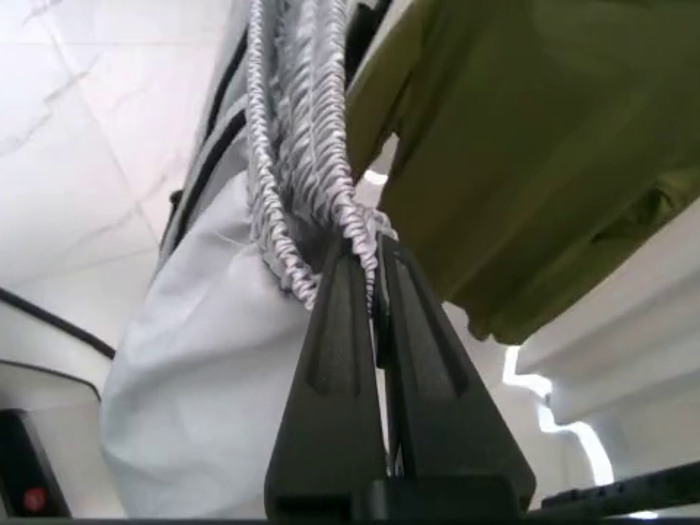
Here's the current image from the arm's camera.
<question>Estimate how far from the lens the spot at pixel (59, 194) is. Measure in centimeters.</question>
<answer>115.7 centimeters</answer>
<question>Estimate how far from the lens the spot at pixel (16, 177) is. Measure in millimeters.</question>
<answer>1140 millimeters</answer>
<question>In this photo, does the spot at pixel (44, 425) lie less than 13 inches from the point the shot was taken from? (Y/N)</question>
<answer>N</answer>
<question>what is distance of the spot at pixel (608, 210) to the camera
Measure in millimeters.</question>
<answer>638 millimeters</answer>
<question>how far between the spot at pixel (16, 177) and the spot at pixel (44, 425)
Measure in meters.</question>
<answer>0.741 meters</answer>
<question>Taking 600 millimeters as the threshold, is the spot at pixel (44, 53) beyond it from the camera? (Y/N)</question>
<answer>Y</answer>
